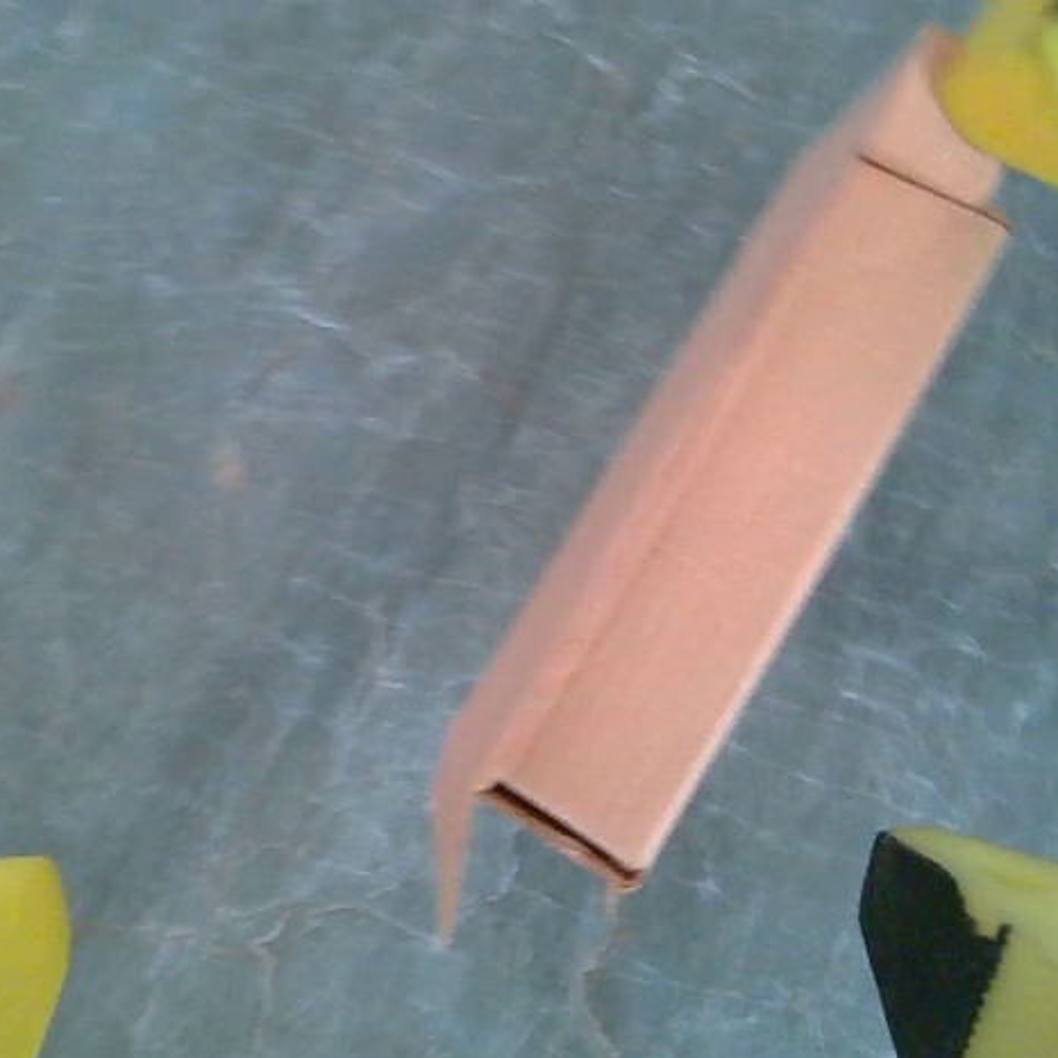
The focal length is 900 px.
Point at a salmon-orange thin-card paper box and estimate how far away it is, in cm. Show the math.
Position in the image: (589, 732)
Endpoints: (531, 830), (945, 120)
Apparent span = √((945 − 531)² + (830 − 120)²) = 822 px
Physical span ≈ 15.0 cm
Distance from the camera = focal length × physical span ÷ apparent span = 900 × 15.0 ÷ 822 = 16.4 cm
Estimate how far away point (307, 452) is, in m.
0.302
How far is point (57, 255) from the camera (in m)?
0.339
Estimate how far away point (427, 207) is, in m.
0.316
